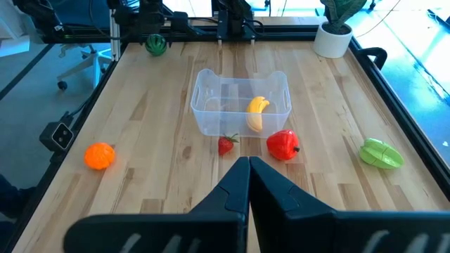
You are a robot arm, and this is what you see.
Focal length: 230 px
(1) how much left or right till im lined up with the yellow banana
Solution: Right by 53 mm
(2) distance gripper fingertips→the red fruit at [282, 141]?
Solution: 339 mm
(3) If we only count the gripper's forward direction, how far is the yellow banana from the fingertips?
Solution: 385 mm
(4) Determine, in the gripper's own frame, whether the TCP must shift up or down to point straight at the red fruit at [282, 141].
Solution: Down
